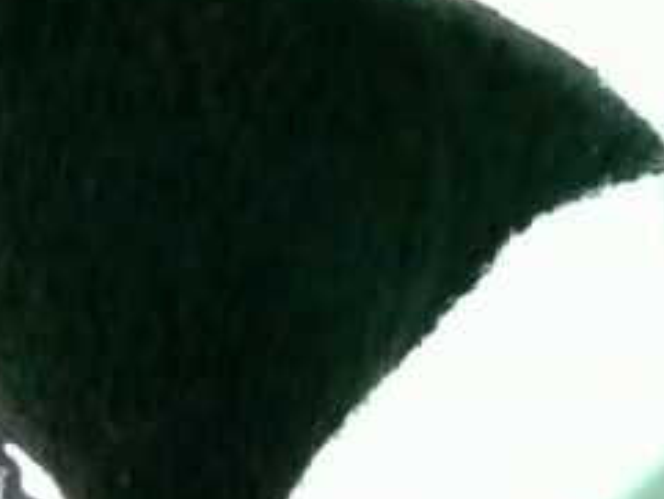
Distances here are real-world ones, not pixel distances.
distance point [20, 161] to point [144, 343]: 0.018m
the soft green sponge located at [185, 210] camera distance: 0.072m
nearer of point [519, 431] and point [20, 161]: Point [20, 161]
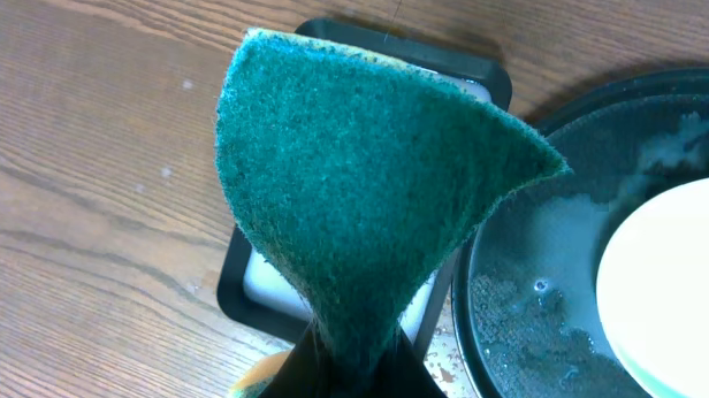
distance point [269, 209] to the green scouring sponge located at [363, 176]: 0.019m
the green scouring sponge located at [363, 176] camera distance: 0.068m
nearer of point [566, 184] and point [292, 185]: Point [292, 185]
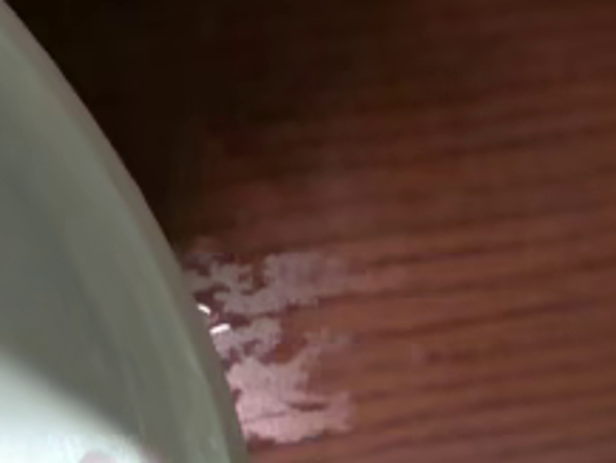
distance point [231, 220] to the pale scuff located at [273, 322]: 0.017m
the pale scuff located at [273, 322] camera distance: 0.136m
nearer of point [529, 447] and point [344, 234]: Point [344, 234]
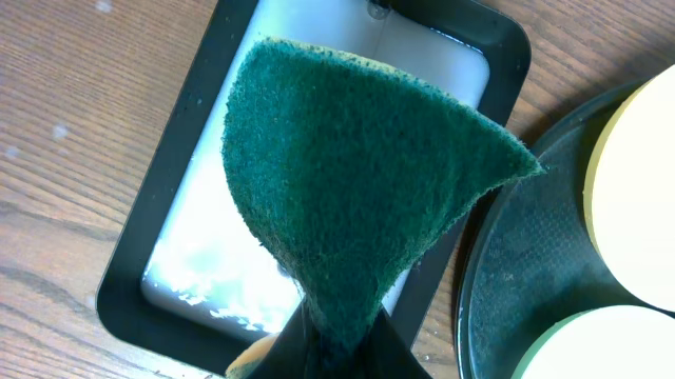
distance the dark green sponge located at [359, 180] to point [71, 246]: 0.257m
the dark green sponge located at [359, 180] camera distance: 0.068m
